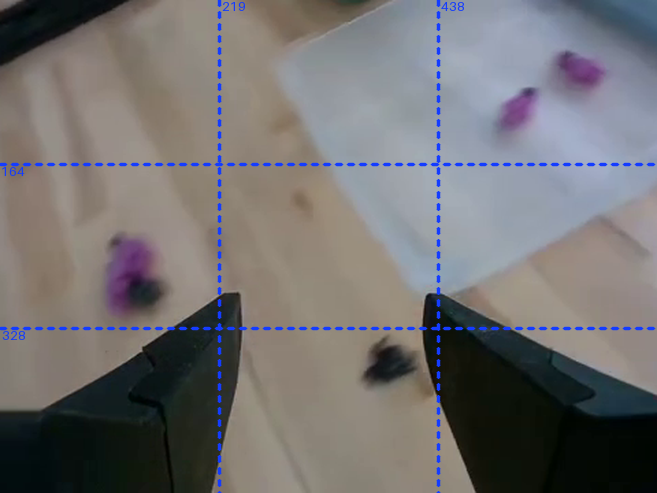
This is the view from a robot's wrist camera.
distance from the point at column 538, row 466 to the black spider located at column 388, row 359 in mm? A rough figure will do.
~189 millimetres
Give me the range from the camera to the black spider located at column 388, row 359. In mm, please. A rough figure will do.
~255 millimetres
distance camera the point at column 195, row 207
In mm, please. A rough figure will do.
~329 millimetres
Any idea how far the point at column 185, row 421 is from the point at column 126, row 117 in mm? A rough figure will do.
~392 millimetres
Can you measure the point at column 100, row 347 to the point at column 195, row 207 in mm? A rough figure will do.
~117 millimetres
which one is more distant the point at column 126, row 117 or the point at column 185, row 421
The point at column 126, row 117
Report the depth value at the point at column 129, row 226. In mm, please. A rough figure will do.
~329 millimetres
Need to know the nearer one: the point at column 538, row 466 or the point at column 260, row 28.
The point at column 538, row 466
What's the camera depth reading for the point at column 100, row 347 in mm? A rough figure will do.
~283 millimetres
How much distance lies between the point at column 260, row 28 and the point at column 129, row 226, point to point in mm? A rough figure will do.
~234 millimetres
